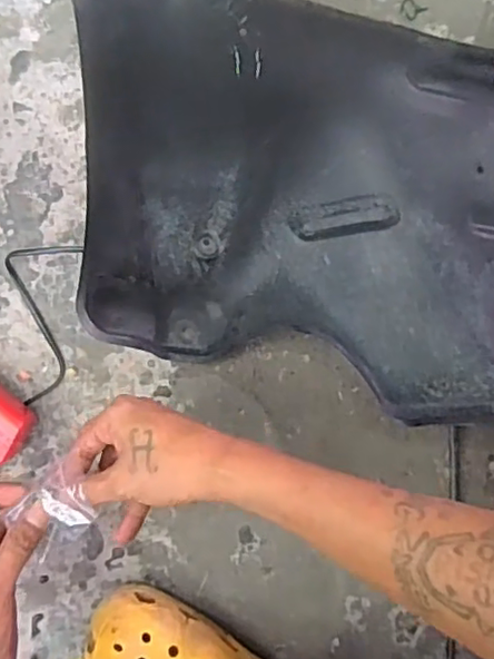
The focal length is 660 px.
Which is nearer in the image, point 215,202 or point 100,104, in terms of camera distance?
point 100,104

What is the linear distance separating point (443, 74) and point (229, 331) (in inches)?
10.24

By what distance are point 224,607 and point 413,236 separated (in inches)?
13.75

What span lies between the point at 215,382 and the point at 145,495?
0.176 meters

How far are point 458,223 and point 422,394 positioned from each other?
0.128 metres

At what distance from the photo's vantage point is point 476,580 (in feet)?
1.118

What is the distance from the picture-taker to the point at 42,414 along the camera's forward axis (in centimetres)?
56.5

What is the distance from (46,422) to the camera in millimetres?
566

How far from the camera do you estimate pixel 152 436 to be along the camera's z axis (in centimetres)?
41.8

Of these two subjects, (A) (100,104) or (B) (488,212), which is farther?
(B) (488,212)

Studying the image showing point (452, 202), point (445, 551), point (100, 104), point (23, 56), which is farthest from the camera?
point (23, 56)

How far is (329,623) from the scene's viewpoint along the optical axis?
23.57 inches

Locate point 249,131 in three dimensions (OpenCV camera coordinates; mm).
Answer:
(2, -145, 473)

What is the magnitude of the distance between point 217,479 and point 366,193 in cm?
23.7

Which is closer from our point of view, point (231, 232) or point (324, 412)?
point (231, 232)

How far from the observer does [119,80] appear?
425mm

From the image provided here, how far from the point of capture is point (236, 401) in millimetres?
582

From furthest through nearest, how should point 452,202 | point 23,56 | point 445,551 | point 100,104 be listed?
point 23,56 > point 452,202 > point 100,104 > point 445,551

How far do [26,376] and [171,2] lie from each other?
1.068ft

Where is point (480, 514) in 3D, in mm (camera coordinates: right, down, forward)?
(117, 93, 357)

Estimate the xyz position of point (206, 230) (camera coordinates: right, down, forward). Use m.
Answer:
(-0.034, -0.081, 0.533)

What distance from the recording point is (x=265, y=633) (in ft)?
1.949

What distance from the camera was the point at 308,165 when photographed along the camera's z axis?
49.3 centimetres
